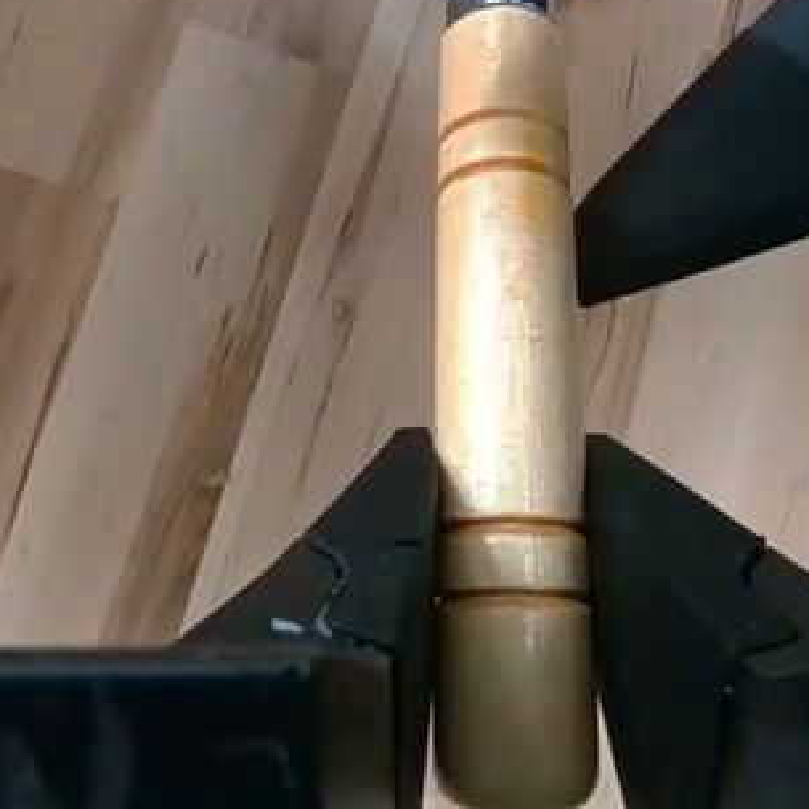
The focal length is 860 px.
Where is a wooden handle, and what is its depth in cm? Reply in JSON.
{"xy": [513, 672], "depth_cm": 8.0}
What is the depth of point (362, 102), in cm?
22.0
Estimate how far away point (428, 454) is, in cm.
9.6
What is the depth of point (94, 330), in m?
0.206
